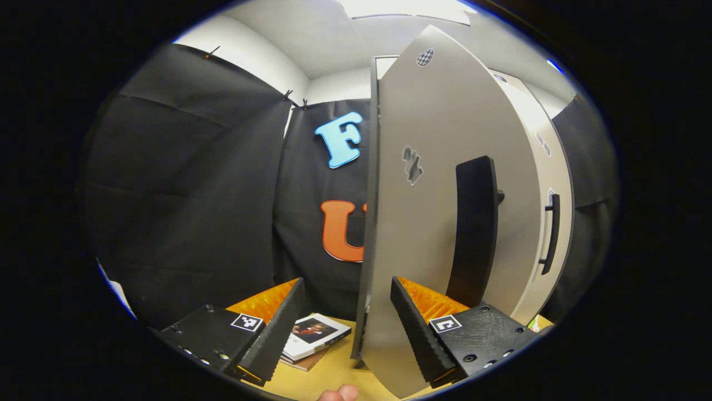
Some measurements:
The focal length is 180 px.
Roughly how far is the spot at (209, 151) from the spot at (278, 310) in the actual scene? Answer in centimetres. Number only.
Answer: 70.7
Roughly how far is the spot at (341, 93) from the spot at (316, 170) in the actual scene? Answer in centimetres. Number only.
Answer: 91.3
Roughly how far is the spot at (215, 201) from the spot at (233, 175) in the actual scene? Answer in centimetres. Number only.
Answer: 15.0
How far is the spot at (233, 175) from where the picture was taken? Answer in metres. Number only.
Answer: 0.600
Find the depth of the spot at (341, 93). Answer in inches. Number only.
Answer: 47.4
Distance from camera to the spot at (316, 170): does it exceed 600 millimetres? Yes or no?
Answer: yes
